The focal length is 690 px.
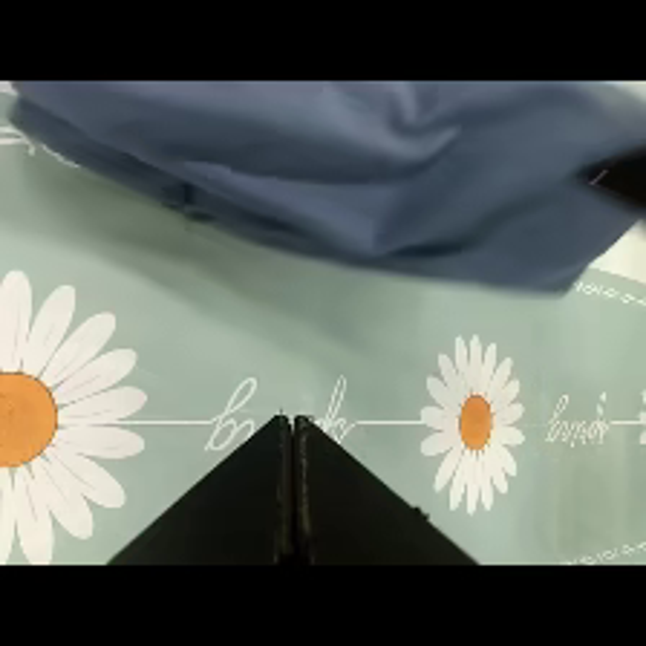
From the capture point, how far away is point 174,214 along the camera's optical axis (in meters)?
0.333

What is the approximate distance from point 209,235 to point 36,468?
137 millimetres

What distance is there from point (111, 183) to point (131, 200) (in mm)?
12

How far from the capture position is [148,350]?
0.320 m

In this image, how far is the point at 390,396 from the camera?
1.396 feet

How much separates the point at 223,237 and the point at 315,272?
63mm

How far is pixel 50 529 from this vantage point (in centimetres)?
28.7

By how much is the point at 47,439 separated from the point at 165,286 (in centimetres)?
8.8

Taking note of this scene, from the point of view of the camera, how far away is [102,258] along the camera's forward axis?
0.308 metres

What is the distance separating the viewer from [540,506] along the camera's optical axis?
1.744 ft

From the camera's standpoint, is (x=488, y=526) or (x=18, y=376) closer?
(x=18, y=376)

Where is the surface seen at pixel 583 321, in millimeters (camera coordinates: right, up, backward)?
(240, 11, -587)

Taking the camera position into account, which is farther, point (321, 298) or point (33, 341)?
point (321, 298)

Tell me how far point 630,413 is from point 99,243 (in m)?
0.524

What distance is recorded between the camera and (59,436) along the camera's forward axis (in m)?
0.291

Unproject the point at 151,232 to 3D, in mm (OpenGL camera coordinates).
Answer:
(-70, 48, -325)

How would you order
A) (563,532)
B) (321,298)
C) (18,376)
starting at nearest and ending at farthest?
(18,376), (321,298), (563,532)

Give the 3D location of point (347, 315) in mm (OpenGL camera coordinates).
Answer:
(27, 11, -405)

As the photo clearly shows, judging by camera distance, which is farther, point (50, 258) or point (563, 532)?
point (563, 532)

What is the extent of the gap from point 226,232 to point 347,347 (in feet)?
0.334

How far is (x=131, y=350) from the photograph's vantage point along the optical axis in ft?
1.032

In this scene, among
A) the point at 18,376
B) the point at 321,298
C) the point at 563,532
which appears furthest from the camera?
the point at 563,532

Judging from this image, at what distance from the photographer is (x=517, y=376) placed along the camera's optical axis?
0.518 meters
